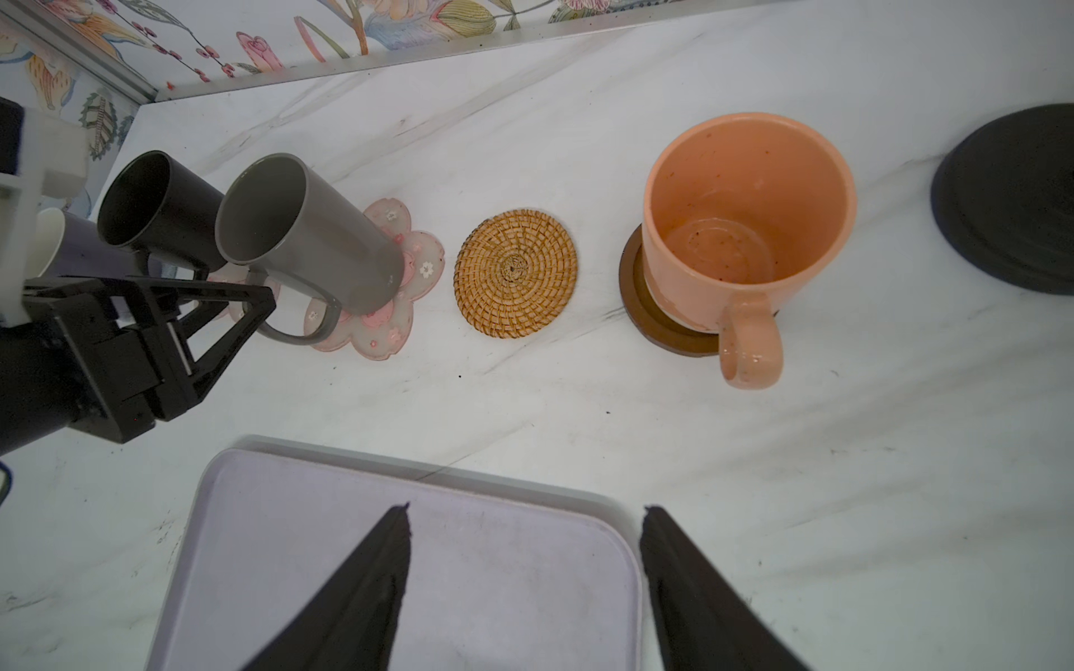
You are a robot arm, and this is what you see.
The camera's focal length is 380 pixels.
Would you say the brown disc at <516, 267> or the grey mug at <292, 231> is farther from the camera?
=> brown disc
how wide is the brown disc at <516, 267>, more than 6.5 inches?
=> no
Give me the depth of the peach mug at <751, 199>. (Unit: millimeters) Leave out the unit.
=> 230
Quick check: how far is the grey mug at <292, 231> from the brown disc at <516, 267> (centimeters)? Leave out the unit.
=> 15.9
